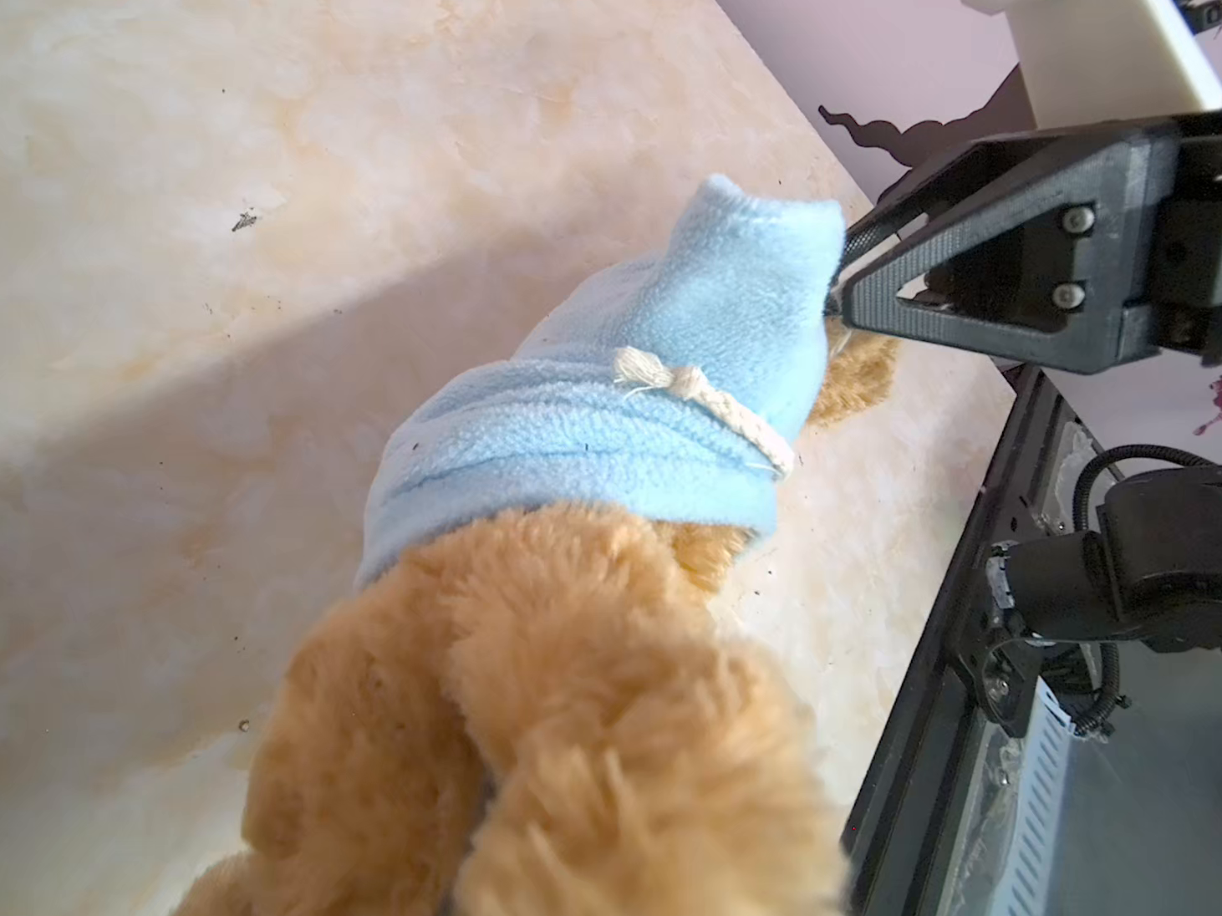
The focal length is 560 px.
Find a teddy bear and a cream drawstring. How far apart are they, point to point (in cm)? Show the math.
Teddy bear: pixel (535, 757), depth ≈ 6.6 cm
Cream drawstring: pixel (640, 368), depth ≈ 12.5 cm
Offset in the image plane ≈ 5.1 cm
Depth offset = 12.5 − 6.6 = 5.9 cm
Total distance = √(offset in the image plane² + depth offset²) = √(5.1² + 5.9²) = 7.8 cm
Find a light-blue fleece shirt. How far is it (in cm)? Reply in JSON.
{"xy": [535, 434], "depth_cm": 11.3}
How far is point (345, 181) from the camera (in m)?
0.31
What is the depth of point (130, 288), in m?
0.24
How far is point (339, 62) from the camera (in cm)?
33.7
